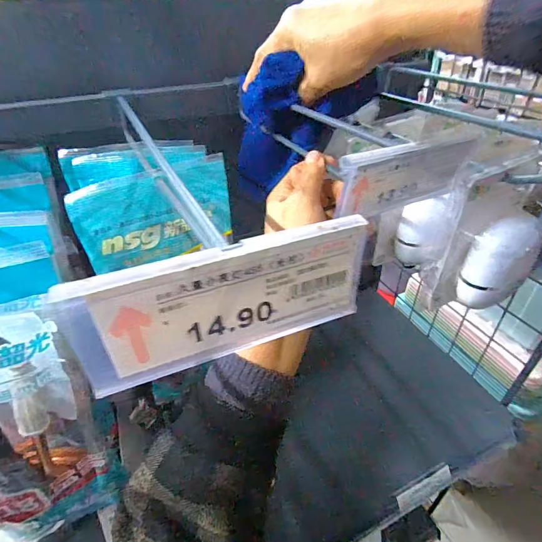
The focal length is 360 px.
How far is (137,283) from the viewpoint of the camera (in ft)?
0.340

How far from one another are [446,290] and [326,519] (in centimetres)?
38.0

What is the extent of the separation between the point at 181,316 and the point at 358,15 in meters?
0.245

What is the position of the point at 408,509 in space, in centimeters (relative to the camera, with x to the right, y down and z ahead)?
(17.7, 30.6, 45.7)

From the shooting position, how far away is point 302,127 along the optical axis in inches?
13.24

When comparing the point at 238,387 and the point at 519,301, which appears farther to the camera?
the point at 519,301

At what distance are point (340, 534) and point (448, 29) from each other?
1.838ft

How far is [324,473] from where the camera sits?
525 mm

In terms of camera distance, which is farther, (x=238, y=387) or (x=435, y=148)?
(x=238, y=387)

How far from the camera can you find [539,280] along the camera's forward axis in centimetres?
47.4

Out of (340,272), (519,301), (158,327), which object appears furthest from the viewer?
(519,301)

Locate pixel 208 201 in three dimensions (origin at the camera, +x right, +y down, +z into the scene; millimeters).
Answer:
(-53, -58, 297)

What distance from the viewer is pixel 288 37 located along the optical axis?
284mm

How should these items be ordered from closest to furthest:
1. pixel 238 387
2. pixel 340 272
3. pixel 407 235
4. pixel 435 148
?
pixel 340 272, pixel 435 148, pixel 238 387, pixel 407 235

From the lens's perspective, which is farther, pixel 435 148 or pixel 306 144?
pixel 306 144

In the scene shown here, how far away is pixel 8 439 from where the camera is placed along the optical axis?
244mm

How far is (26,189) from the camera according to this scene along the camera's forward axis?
0.915 ft

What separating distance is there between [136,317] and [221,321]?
0.029 meters

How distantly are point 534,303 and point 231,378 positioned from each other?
18.14 inches

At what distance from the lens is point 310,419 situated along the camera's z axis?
561 mm

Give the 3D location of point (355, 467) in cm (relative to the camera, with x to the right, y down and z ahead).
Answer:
(12.9, 30.0, 54.4)

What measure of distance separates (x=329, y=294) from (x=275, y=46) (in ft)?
0.825

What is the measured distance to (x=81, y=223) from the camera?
255mm
